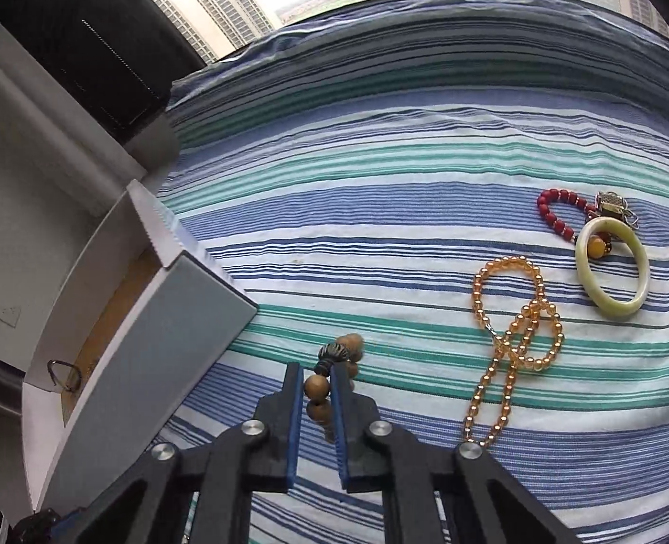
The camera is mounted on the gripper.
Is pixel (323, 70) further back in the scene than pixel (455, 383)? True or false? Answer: True.
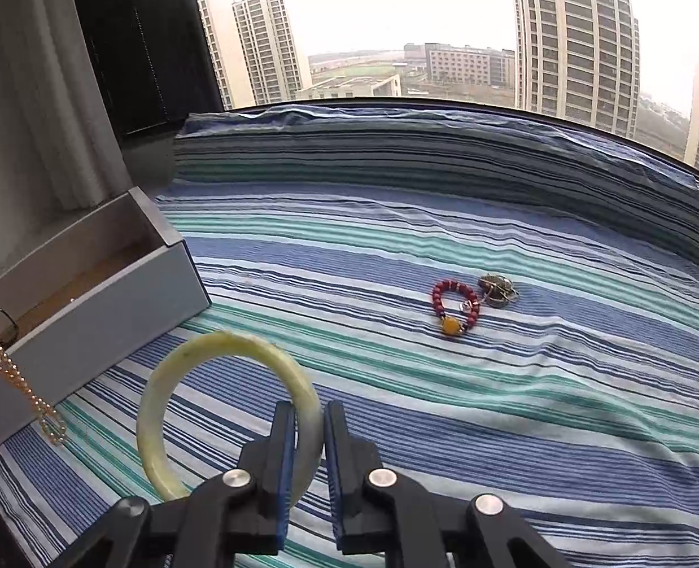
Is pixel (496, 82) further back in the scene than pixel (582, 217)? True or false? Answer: True.
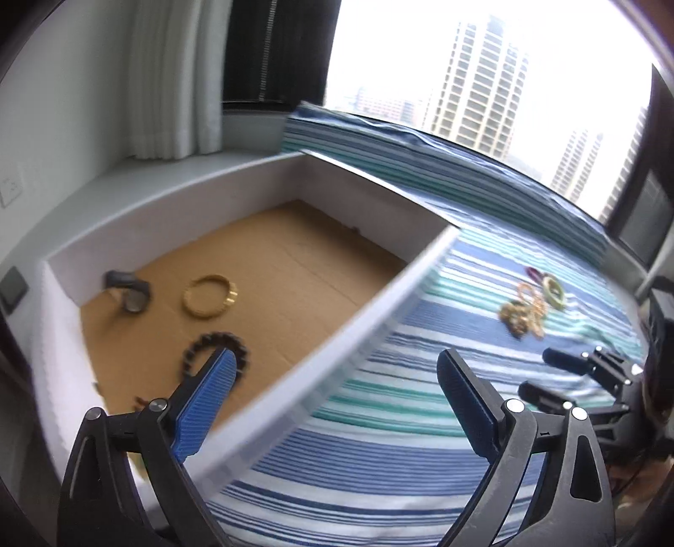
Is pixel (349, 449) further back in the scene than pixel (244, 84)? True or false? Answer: False.
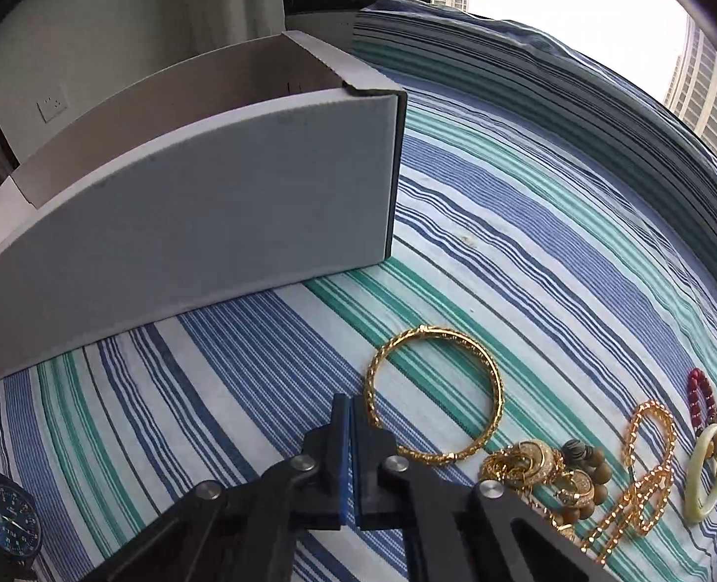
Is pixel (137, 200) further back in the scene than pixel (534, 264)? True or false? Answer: False.
